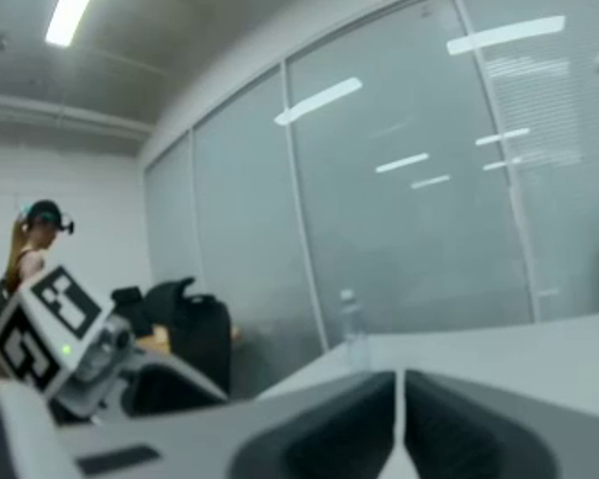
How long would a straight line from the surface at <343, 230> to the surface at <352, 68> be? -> 0.87 meters
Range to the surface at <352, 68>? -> 1.28 meters
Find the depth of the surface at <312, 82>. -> 1.46 meters
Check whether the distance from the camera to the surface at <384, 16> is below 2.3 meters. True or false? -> True
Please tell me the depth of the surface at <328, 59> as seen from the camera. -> 1.39 meters
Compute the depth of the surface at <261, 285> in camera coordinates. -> 1.77 meters
